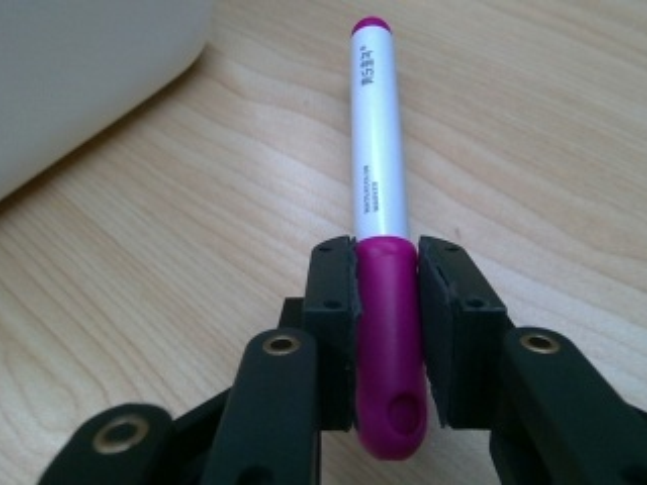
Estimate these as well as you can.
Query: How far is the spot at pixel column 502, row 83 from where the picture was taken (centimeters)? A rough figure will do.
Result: 16 cm
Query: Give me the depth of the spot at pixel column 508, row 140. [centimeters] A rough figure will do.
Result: 15 cm
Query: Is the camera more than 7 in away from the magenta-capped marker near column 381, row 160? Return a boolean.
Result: false
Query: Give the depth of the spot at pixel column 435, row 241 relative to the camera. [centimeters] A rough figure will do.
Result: 9 cm
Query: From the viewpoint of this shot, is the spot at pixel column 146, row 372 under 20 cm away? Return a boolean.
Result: true
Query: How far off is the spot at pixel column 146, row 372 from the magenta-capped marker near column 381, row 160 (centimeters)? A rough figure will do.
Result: 8 cm
